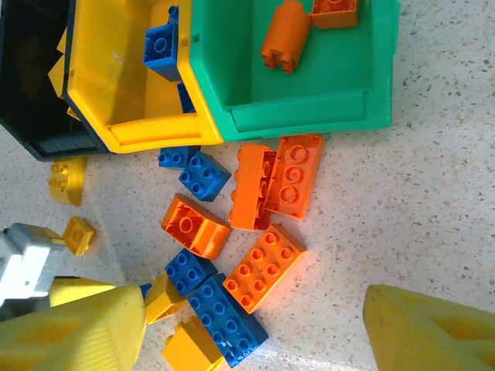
Operator: How far is the blue lego at (234,330) from where the fingertips are? Roughly is fine.
Robot: 152 mm
Operator: do i go right to grab the orange lego at (275,253)? Return a boolean.
Robot: true
Operator: distance left right from fingers to the orange brick at (299,151)? Roughly is fine.
Robot: right: 38 mm
Operator: distance from camera to the orange brick at (299,151)? Roughly is fine.
Robot: 236 mm
